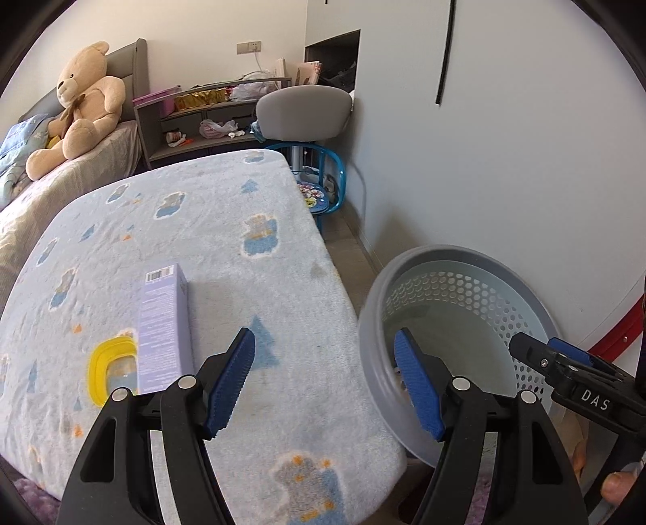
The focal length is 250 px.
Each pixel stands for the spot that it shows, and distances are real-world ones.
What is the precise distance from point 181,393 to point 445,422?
85 millimetres

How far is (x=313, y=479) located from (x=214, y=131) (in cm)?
137.9

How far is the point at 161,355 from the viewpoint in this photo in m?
0.160

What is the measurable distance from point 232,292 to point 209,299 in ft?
0.086

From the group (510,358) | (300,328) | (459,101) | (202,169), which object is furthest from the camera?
(202,169)

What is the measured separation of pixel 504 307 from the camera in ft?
0.929

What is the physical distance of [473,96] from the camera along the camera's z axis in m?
0.313

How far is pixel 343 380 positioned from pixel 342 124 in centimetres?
95.2

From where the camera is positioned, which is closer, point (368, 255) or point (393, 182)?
point (393, 182)

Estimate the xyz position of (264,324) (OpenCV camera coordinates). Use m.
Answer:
(-0.056, 0.045, 0.225)

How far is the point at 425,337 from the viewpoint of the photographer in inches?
15.10

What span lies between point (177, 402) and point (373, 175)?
858 mm

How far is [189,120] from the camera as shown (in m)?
1.115

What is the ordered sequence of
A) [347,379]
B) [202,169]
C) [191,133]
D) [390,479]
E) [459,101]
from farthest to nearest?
1. [191,133]
2. [202,169]
3. [459,101]
4. [347,379]
5. [390,479]

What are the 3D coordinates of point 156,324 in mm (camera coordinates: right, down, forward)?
(-146, 42, 178)

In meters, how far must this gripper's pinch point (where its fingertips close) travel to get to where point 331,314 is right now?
0.106

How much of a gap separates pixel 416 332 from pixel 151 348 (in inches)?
14.22

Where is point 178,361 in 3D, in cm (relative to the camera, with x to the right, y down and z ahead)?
(-11.2, 6.5, 15.9)

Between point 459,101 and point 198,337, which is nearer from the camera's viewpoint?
point 198,337

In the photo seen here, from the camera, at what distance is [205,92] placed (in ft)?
3.786

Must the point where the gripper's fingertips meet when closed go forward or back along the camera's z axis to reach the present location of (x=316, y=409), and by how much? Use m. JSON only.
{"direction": "forward", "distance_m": 0.044}

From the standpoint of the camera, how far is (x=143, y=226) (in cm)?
32.1

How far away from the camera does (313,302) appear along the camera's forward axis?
0.806 ft

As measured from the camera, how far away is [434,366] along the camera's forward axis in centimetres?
8.6

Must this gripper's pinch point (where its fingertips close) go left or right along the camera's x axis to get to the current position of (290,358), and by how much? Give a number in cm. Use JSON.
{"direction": "left", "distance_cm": 2.9}

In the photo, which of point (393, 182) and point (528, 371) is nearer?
point (528, 371)

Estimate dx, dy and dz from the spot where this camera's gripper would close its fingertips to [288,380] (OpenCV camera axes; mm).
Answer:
(-29, 51, 59)
